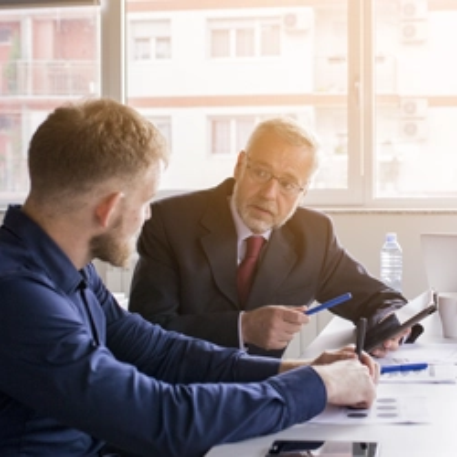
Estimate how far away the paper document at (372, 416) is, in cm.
132.7
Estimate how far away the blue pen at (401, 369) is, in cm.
164.1
